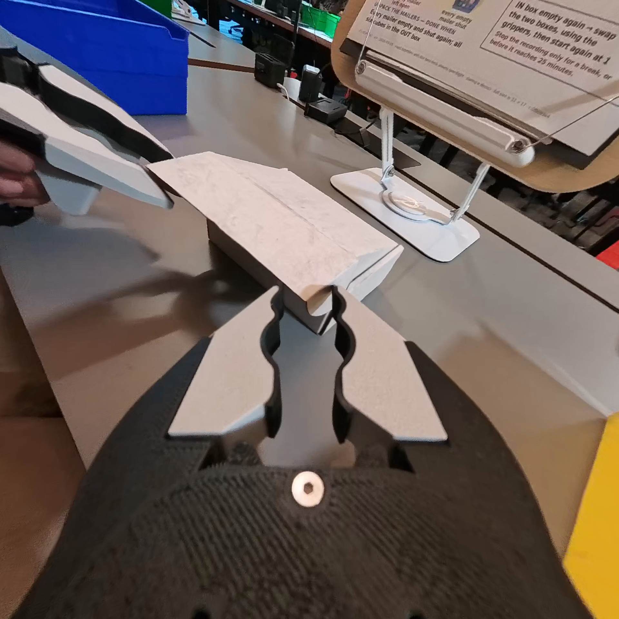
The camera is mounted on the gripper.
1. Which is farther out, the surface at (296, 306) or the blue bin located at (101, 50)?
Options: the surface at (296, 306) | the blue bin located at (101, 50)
the blue bin located at (101, 50)
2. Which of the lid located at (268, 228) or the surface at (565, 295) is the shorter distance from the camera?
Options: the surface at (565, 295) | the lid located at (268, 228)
the lid located at (268, 228)
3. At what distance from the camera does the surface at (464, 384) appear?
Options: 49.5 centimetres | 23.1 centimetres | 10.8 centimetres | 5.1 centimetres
23.1 centimetres
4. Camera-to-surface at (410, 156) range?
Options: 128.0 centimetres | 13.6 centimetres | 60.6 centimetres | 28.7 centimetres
60.6 centimetres
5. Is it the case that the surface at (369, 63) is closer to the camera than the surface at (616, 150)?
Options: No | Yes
No
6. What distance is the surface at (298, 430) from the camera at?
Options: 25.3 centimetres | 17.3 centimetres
17.3 centimetres
